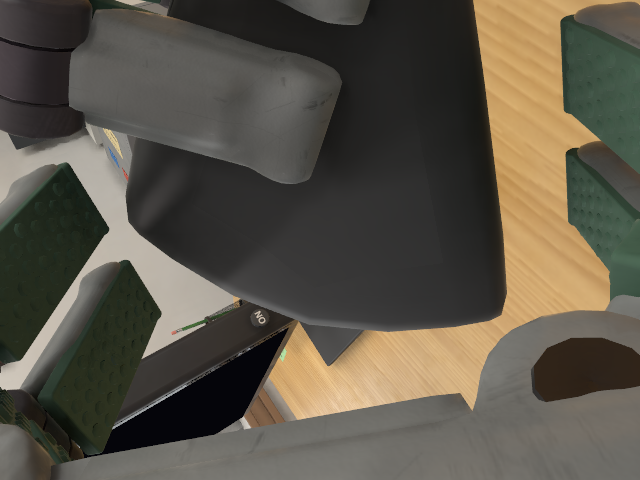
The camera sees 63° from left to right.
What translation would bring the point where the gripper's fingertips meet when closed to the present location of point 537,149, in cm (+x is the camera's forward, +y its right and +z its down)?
(21.7, 14.2, -4.8)

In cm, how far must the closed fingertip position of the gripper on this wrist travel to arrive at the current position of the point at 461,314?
4.5

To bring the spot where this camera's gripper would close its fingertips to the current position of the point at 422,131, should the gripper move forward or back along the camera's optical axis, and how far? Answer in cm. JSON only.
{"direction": "back", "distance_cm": 2.7}

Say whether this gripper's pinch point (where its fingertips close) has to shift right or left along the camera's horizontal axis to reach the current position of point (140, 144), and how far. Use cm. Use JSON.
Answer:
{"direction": "left", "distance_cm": 3.9}

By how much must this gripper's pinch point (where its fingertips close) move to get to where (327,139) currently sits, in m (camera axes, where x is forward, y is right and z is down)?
(-0.026, 0.000, -0.008)

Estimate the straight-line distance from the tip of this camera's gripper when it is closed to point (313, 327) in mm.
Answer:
725

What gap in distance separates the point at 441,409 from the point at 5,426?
4.3 centimetres

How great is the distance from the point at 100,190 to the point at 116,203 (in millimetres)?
106

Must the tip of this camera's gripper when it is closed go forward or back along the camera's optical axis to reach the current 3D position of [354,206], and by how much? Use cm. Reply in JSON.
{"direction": "back", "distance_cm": 1.8}

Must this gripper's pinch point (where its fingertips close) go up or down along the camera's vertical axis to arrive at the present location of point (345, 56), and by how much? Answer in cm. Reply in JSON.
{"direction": "up", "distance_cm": 2.1}

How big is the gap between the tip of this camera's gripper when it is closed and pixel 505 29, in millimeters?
258

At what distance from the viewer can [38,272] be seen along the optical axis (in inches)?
4.23

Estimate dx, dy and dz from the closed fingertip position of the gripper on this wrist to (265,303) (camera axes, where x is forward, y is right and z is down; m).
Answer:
(0.001, -0.015, 0.028)

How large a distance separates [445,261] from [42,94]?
8.6 centimetres

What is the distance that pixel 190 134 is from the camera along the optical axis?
91 mm

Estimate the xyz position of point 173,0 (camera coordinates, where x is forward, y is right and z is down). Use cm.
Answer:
(10.3, -2.9, -4.7)

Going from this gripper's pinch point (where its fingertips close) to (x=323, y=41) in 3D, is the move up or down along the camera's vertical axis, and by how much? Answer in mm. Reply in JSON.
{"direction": "up", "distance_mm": 23}

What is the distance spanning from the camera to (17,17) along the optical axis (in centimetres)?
7.5

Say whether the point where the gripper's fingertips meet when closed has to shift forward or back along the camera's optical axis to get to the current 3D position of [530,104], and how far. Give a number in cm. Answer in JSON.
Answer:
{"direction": "forward", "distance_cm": 20.7}

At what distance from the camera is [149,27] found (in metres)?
0.09
